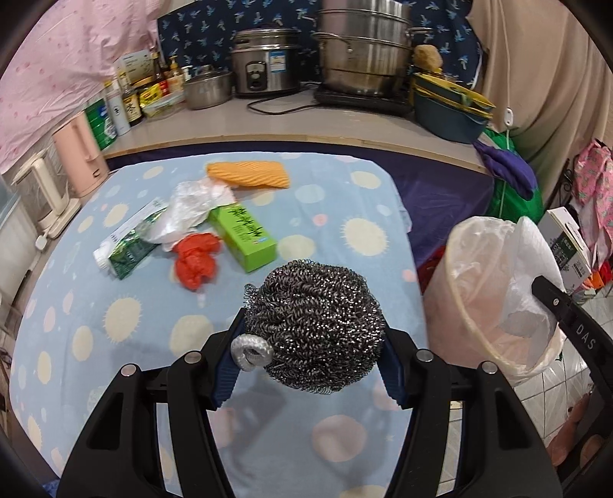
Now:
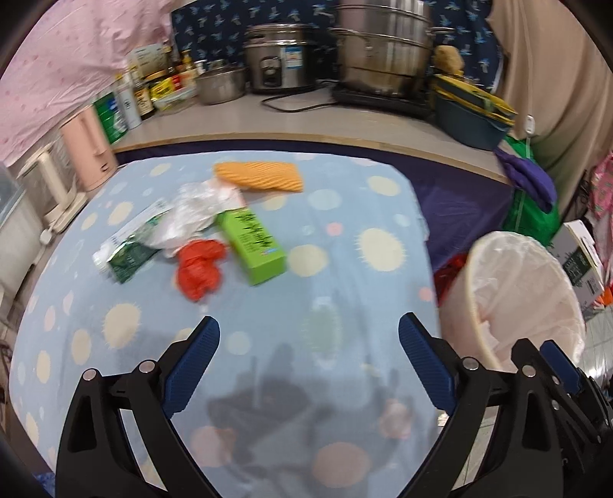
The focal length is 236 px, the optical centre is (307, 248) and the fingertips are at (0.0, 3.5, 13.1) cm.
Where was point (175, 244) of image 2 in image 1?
[173, 238]
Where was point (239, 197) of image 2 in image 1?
[230, 194]
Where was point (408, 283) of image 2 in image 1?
[392, 265]
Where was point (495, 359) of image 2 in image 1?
[485, 340]
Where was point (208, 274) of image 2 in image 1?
[204, 263]
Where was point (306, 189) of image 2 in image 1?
[292, 185]
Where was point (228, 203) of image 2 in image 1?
[220, 200]
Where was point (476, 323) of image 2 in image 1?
[461, 305]
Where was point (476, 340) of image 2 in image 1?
[462, 322]
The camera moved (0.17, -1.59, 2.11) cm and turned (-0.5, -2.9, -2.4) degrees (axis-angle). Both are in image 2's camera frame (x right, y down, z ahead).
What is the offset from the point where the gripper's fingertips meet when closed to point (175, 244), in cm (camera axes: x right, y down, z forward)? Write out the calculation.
Match in image 1: (173, 238)
Lens distortion: too large to triangulate
Depth ≈ 23.5 cm
Right of the camera ≈ -14.7 cm
Down from the camera ≈ -0.5 cm
From the fingertips = (right, down, depth) - fingertips = (-14.7, -0.5, 23.5) - (0.0, 3.5, 13.1) = (-14.7, -4.0, 10.4) cm
If I closed now, would that point be between the fingertips? no
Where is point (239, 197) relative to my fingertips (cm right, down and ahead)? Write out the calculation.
Match in image 1: (230, 194)
Lens distortion: small
Corrected for the turn = (230, 194) rotated by (0.5, 2.9, 2.4) degrees = (245, 190)
Shift in y = 190 - 197 = -7 px, too small to triangulate
Depth ≈ 29.0 cm
Right of the camera ≈ -8.8 cm
Down from the camera ≈ -6.6 cm
From the fingertips = (right, down, depth) - fingertips = (-8.8, -6.6, 29.0) - (0.0, 3.5, 13.1) = (-8.8, -10.1, 15.9) cm
If I closed now, would that point be between the fingertips? no
